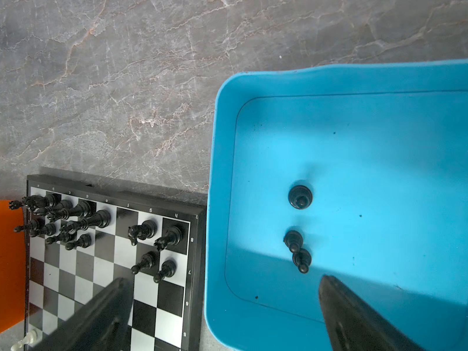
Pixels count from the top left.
In image terms, the vertical direction the blue tray at (393, 138) must move to reach the black pawn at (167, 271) is down.
Compared with the checkered board at (68, 277), the jaws are further to the right in the image.
If the black pawn were picked up and set down at the checkered board at (68, 277), it would have traveled across the image to the left.
